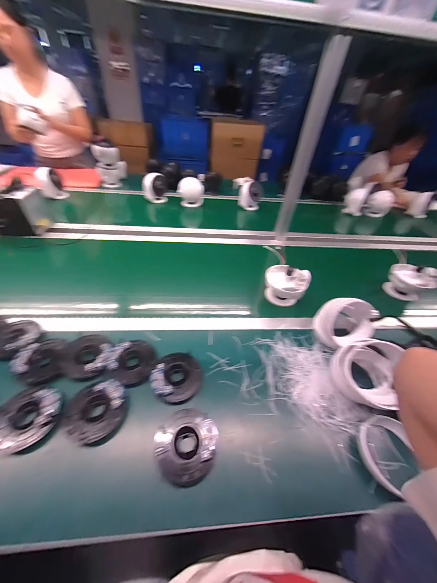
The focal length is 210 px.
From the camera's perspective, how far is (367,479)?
36.6 cm

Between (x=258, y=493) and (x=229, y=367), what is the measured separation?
0.691 ft

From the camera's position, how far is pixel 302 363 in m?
0.50

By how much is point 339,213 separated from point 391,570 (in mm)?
1401

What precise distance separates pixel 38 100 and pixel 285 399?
6.465 feet

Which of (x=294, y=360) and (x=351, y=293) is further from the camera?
(x=351, y=293)

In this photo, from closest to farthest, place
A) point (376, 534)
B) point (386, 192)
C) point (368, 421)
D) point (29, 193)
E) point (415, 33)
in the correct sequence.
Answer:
1. point (376, 534)
2. point (368, 421)
3. point (415, 33)
4. point (29, 193)
5. point (386, 192)

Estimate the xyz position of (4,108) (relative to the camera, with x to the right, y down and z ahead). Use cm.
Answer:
(-124.1, -106.0, 121.2)

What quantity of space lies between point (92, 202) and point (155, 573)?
186.9 cm

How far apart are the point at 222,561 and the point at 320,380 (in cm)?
36.1

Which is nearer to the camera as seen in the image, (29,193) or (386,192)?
(29,193)

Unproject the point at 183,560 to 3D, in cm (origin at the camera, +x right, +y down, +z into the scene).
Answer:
(-7.7, 58.8, 45.8)

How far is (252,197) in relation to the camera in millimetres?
1137

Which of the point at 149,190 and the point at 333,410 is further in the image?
the point at 149,190

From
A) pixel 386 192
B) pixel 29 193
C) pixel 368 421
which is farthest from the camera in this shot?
pixel 386 192

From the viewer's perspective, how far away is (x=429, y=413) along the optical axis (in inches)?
6.58

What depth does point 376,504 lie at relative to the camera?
337 millimetres

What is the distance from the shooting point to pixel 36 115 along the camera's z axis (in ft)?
3.63

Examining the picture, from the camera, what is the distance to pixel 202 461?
0.34 meters

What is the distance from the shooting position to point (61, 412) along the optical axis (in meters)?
0.38

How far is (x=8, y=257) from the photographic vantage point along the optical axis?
0.78 metres

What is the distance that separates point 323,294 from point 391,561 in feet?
3.19

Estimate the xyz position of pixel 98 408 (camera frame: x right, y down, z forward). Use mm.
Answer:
(-221, 215, 385)
